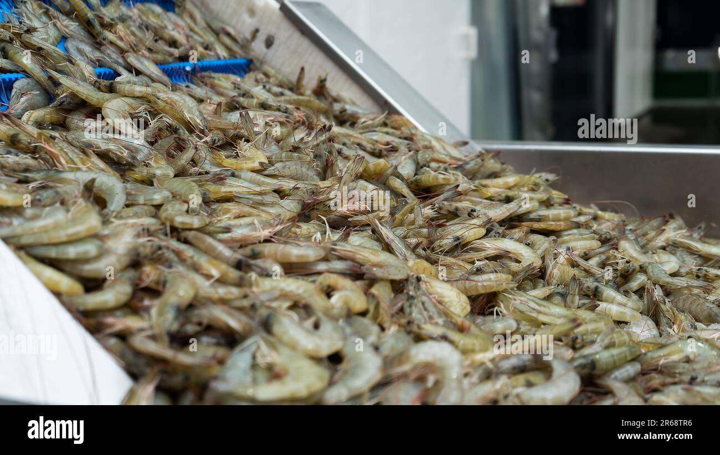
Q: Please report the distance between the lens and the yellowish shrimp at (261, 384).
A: approximately 32.1 in
